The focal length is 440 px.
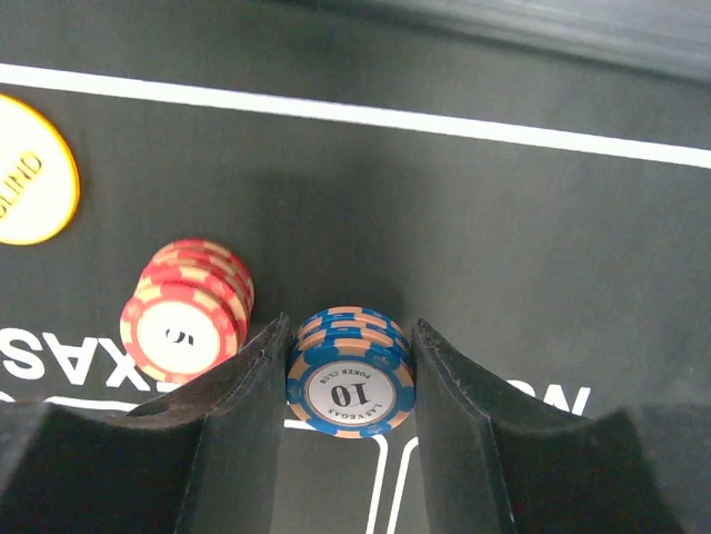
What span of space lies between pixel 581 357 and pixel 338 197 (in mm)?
115

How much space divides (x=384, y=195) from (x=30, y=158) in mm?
117

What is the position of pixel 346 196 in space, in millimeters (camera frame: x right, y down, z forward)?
(-3, -25, 148)

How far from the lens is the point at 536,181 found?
5.74 inches

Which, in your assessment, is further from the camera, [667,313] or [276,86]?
[667,313]

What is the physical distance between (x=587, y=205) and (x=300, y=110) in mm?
102

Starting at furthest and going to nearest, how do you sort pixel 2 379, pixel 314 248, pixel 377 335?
pixel 2 379
pixel 314 248
pixel 377 335

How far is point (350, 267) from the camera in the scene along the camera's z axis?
0.16 meters

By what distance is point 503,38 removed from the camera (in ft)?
0.42

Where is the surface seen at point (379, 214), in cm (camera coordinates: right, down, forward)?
(0.8, -2.0, 15.1)

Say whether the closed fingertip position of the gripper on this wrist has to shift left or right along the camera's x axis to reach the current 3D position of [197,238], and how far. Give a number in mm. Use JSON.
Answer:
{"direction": "left", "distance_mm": 55}

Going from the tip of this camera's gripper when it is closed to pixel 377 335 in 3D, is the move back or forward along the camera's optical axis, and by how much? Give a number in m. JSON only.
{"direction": "back", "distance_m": 0.020}

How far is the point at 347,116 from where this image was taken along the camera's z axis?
13.9 centimetres

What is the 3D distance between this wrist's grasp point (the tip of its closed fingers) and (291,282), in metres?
0.03

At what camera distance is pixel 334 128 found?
140 millimetres

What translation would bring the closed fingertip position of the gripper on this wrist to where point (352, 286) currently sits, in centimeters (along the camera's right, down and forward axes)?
(0.0, -1.4, 1.2)

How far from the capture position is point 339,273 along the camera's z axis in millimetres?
159

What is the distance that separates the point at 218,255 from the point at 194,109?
0.05 m

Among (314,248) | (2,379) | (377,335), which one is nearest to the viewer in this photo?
(377,335)

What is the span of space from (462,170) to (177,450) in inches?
5.17

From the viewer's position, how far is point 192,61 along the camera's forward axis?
13.3 cm

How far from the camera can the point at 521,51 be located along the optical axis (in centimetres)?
13.1

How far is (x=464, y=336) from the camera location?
0.553ft

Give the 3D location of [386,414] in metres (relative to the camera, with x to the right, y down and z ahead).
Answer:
(0.005, 0.023, 0.071)

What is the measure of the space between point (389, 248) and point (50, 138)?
0.384 ft

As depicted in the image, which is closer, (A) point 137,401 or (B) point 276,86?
(B) point 276,86

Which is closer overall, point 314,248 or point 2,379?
point 314,248
